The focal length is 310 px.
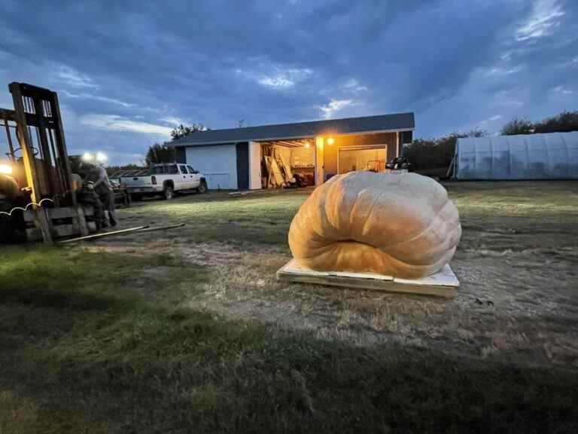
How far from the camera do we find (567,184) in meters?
15.2

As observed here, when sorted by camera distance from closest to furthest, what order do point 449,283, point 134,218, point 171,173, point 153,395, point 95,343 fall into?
point 153,395 < point 95,343 < point 449,283 < point 134,218 < point 171,173

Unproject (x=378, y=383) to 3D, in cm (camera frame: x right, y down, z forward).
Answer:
(50, 92, 170)

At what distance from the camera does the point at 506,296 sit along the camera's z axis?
2807 mm

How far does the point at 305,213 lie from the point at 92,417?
2.12m

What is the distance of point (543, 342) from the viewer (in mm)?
2057

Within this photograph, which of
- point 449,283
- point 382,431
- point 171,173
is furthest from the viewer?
point 171,173

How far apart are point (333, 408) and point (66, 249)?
5.34 metres

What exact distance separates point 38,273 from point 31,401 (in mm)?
2737

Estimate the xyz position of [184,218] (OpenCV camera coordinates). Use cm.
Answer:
(-287, 3, 844)

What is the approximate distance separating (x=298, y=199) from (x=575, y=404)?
10943mm

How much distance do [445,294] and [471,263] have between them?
134 cm

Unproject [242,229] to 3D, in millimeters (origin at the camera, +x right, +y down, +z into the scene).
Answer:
(-968, 260, 6418)

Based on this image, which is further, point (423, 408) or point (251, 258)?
point (251, 258)

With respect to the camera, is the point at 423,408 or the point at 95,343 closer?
the point at 423,408

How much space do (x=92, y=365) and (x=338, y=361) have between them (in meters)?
1.55

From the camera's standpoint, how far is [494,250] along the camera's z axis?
4285 mm

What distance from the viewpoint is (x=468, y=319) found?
2395 millimetres

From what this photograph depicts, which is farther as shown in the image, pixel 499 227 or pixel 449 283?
pixel 499 227

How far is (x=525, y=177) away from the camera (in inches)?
795

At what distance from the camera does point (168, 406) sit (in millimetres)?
1586

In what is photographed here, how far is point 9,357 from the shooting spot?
2.05 m

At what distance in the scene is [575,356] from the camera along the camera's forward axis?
1904mm
